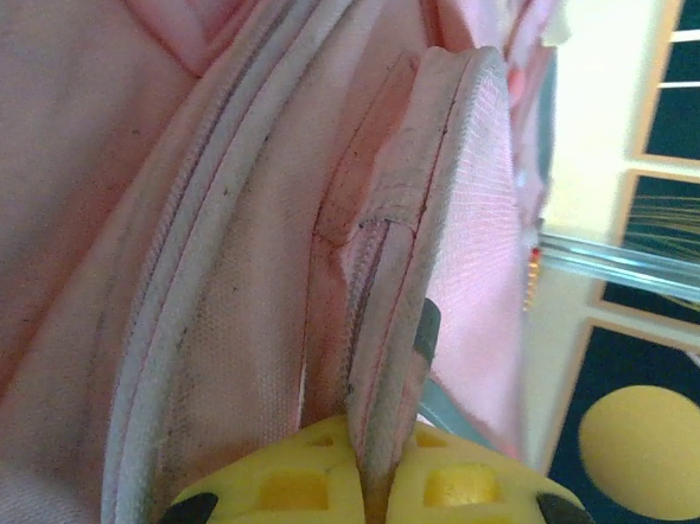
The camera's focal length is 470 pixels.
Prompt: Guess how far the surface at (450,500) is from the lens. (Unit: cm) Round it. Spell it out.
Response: Seven centimetres

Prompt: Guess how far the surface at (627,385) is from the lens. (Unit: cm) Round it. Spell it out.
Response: Sixty-eight centimetres

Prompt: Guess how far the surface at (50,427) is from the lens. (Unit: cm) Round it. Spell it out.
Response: Eight centimetres

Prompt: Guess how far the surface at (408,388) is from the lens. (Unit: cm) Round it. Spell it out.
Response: Eight centimetres

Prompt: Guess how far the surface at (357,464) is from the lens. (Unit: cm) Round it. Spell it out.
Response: Eight centimetres

